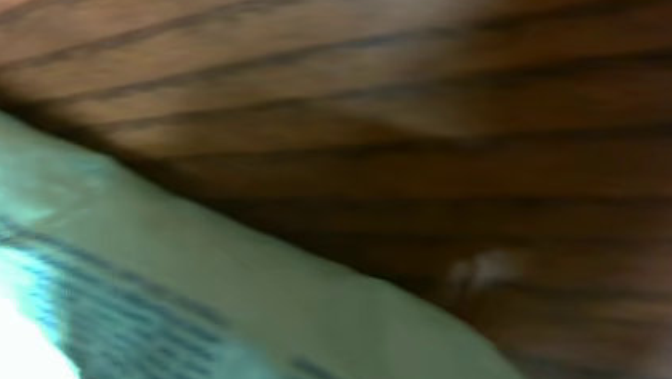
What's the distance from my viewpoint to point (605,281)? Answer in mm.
73 mm
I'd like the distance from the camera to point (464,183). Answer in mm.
71 mm
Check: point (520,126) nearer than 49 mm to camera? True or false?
false
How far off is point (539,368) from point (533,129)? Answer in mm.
39 mm
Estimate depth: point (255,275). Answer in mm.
75 mm
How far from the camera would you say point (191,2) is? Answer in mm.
69 mm
